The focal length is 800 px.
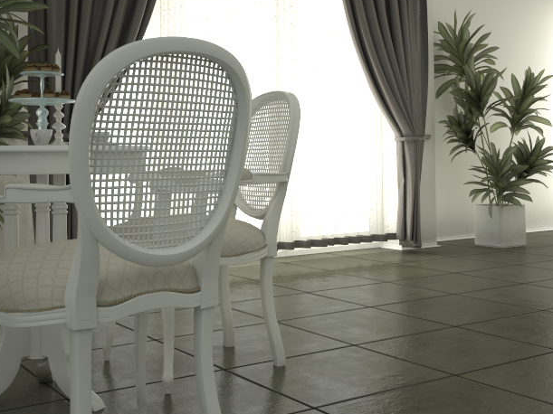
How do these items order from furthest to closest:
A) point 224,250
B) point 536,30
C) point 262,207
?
point 536,30 > point 262,207 > point 224,250

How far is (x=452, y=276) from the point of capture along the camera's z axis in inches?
205

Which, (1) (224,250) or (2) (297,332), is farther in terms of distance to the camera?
(2) (297,332)

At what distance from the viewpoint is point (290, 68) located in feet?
19.5

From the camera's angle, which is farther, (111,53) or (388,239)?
(388,239)

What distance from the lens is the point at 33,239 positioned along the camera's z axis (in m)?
5.05

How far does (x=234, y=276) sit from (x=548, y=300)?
2.07 meters

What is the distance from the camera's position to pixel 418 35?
6.41m

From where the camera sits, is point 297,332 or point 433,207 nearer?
point 297,332

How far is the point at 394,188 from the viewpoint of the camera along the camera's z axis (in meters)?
6.59

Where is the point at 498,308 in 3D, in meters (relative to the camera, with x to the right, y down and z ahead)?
(1.14, 0.52, 4.09)

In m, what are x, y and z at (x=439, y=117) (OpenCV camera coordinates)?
(1.51, -0.83, 7.31)

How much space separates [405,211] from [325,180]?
750 mm

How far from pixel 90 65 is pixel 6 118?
91cm

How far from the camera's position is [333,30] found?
6185mm

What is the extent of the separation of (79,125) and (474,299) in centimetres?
313

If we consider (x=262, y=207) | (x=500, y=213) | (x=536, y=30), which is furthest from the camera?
(x=536, y=30)

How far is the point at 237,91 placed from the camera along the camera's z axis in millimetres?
1946

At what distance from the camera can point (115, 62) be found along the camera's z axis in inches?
66.6

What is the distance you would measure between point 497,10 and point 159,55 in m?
6.61

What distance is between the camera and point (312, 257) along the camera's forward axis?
250 inches

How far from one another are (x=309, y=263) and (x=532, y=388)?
3332 millimetres

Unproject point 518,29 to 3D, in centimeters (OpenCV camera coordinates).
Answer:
(245, -180, 785)
